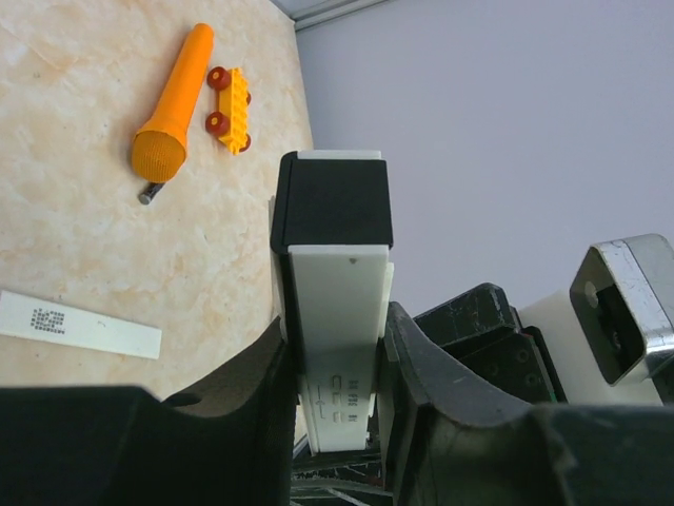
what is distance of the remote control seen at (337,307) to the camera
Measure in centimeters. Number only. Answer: 9.9
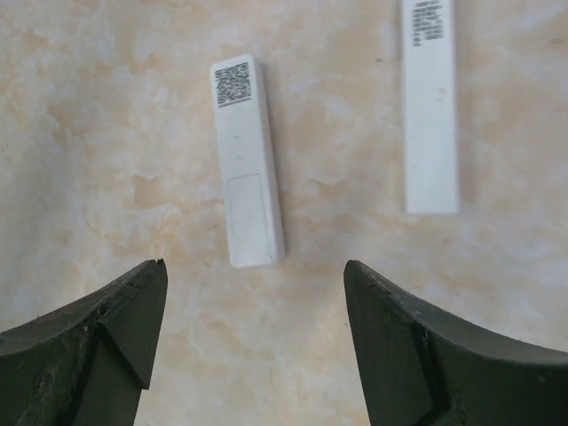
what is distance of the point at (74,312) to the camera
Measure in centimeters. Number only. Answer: 8.9
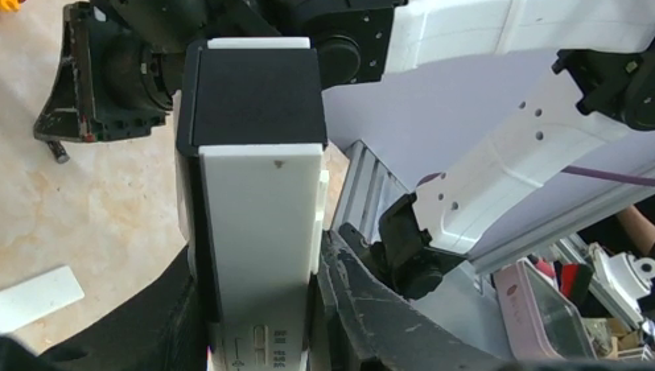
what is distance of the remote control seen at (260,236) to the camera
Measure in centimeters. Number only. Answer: 10.0
